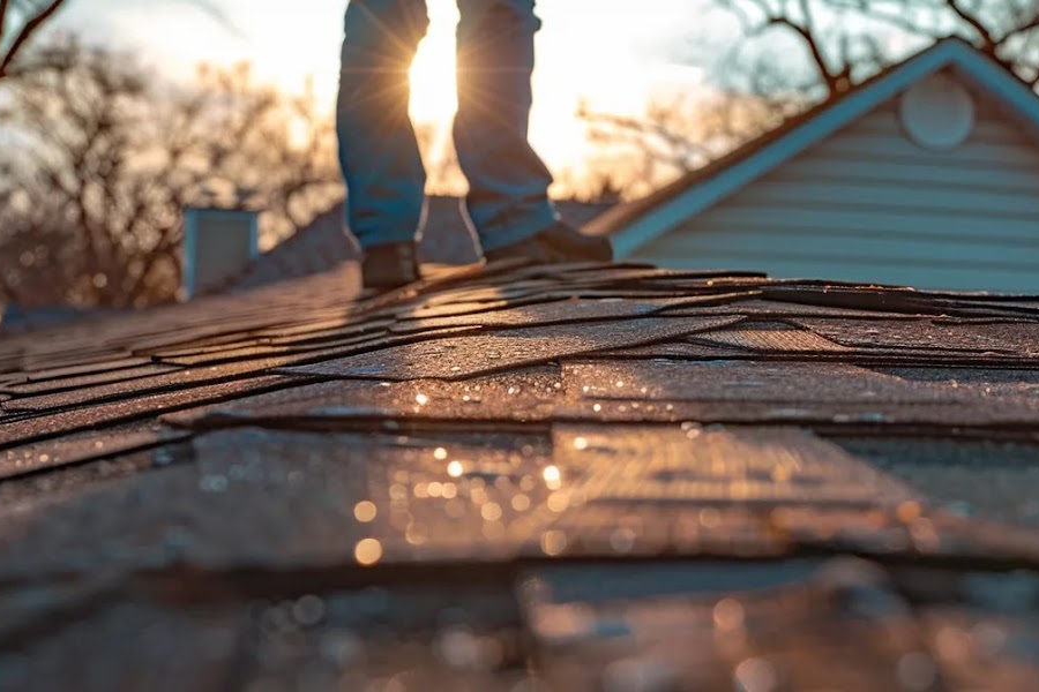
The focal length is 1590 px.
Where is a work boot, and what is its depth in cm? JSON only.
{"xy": [557, 248], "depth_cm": 352.3}
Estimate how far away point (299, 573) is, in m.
1.542
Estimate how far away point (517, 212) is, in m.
3.527
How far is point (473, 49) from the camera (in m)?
3.421
